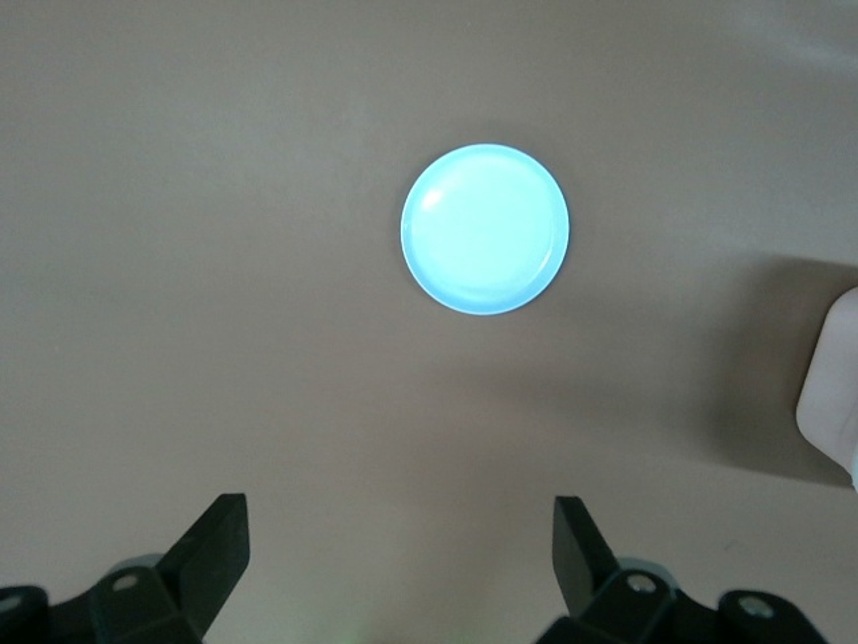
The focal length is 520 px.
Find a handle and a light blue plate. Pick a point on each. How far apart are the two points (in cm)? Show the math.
Handle: pixel (837, 388), depth ≈ 53.7 cm
Light blue plate: pixel (485, 227), depth ≈ 58.7 cm
Difference across the image ≈ 40.3 cm
Depth difference = 58.7 − 53.7 = 5.0 cm
Total distance = √(difference across the image² + depth difference²) = √(40.3² + 5.0²) = 40.6 cm
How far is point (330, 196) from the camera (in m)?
0.597
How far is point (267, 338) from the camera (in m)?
0.632
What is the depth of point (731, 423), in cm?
62.0
